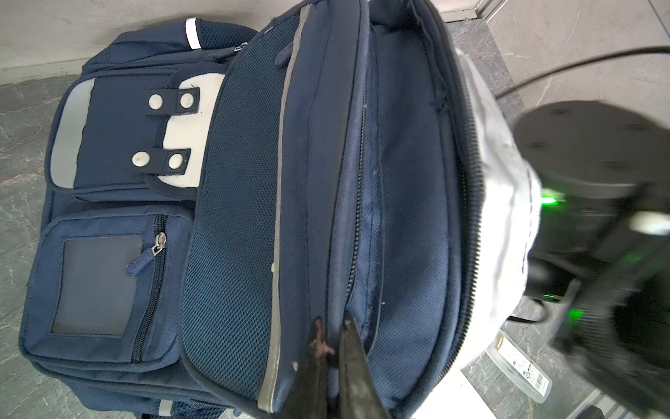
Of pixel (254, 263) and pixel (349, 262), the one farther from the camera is pixel (254, 263).
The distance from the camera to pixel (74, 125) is 27 centimeters.
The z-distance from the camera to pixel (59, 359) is 23 centimeters.
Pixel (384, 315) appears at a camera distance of 11 centimeters.
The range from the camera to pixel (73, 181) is 26 centimeters.
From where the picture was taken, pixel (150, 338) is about 23 centimeters away.
